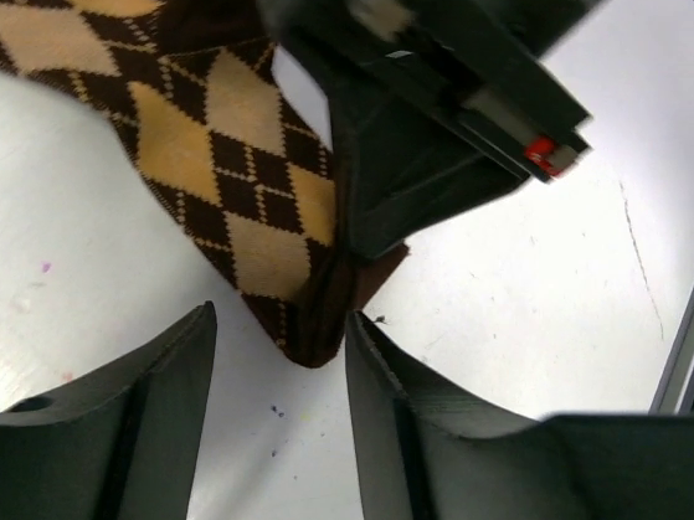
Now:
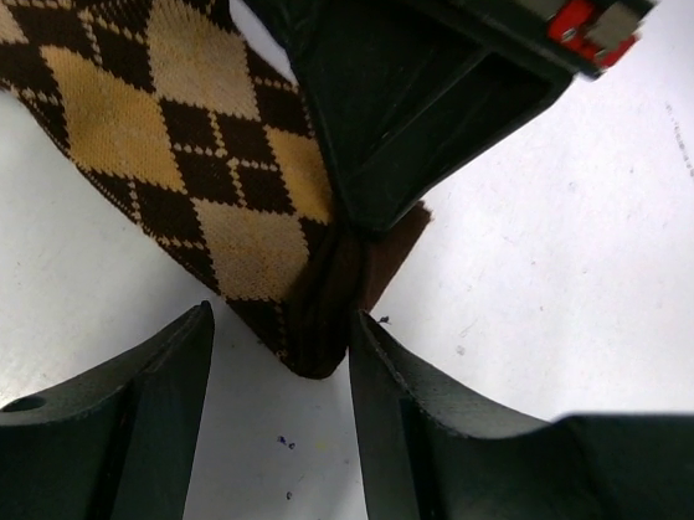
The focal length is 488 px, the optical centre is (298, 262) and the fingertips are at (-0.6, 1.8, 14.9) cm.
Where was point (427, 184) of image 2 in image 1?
[414, 229]
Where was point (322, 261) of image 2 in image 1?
[322, 275]
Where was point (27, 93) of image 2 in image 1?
[116, 116]
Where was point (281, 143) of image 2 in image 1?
[299, 177]
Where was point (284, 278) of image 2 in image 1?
[289, 283]
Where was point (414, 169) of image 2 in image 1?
[406, 217]
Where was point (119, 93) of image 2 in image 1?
[180, 122]
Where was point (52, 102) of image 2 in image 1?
[132, 124]
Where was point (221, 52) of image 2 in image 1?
[261, 100]
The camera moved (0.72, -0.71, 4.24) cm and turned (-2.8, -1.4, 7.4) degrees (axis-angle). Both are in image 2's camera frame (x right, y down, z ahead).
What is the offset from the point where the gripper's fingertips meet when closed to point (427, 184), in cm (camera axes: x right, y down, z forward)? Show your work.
Same point in image 1: (414, 229)
Lens distortion: small
Corrected for the turn = (414, 229) rotated by (2.8, 1.4, -7.4) degrees = (420, 189)
Shift in x = 420 - 427 = -7 px, too small to triangulate
Estimated depth ≈ 14.6 cm
Right of the camera = (x - centre x) · depth / focal length = (427 - 298) · 14.6 / 488 = 3.9 cm
Down from the camera = (y - centre y) · depth / focal length = (184 - 262) · 14.6 / 488 = -2.3 cm
From the fingertips = (right, down, depth) - fingertips = (3.9, -2.3, 14.6) - (-0.6, 1.8, 14.9) = (4.5, -4.1, -0.3) cm
Between the fingers? no
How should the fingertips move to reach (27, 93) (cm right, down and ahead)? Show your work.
Same point in image 1: (116, 116)
Lens distortion: small
Corrected for the turn = (116, 116) rotated by (2.8, 1.4, -7.4) degrees = (108, 115)
Shift in x = 108 - 27 = 81 px
Pixels from centre = 108 - 298 = -190 px
Depth = (focal length · move right - pixels from centre · move ahead) / shift = (488 · 0.72 - (-190) · 4.24) / 81 = (351.36 - (-805.6)) / 81 = 1156.96 / 81 = 14.3 cm
Right of the camera = (x - centre x) · depth / focal length = (27 - 298) · 14.3 / 488 = -7.9 cm
Down from the camera = (y - centre y) · depth / focal length = (93 - 262) · 14.3 / 488 = -5.0 cm
From the fingertips = (right, down, depth) - fingertips = (-7.9, -5.0, 14.3) - (-0.6, 1.8, 14.9) = (-7.3, -6.8, -0.6) cm
Between the fingers? no
